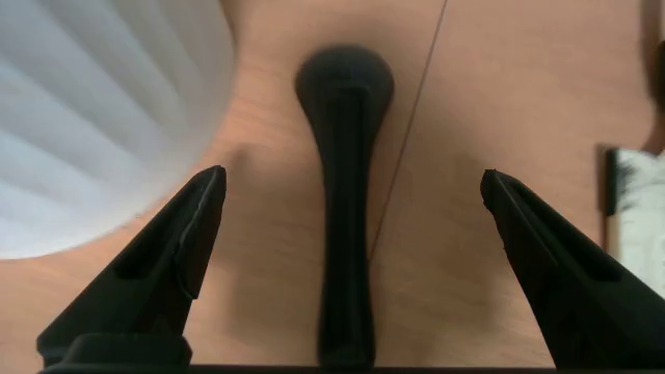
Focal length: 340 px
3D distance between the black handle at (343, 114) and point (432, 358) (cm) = 11.6
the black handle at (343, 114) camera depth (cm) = 16.6
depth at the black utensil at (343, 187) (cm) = 15.7
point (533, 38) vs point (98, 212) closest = point (98, 212)
